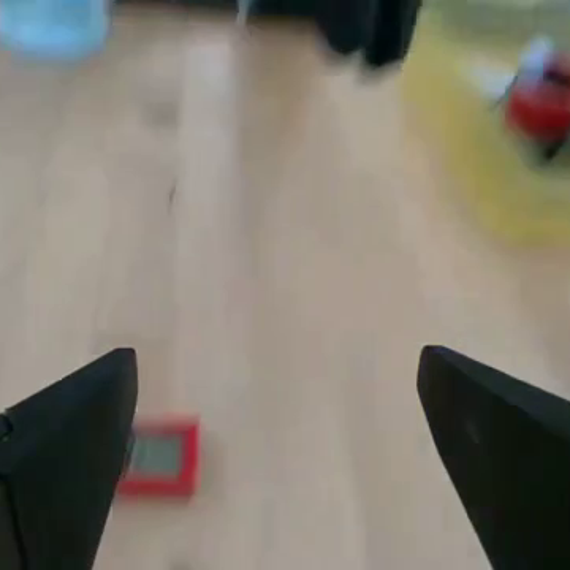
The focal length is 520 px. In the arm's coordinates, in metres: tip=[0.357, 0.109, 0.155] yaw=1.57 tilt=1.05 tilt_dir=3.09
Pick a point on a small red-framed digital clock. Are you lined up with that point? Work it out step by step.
Small red-framed digital clock: pixel (160, 475)
Spot straight below the gripper: (222, 552)
Error right in the image ≈ -0.032 m
Error up in the image ≈ 0.032 m
Image right, in the arm's axes = (cos(yaw), sin(yaw)) = (cos(1.57), sin(1.57)) = (0.001, 1.000)
Image up, in the arm's axes = (-sin(yaw), cos(yaw)) = (-1.000, 0.001)
Move = error right × image right + error up × image up = -0.032 × (0.001, 1.000) + 0.032 × (-1.000, 0.001) = (-0.032, -0.032) m
New position = tip + move = (0.357, 0.109) + (-0.032, -0.032) = (0.325, 0.077) m
Length of the move = √((-0.032)² + (-0.032)²) = 0.045 m
Lined up (within 0.02 m)? 0.045 ≥ 0.02, so no
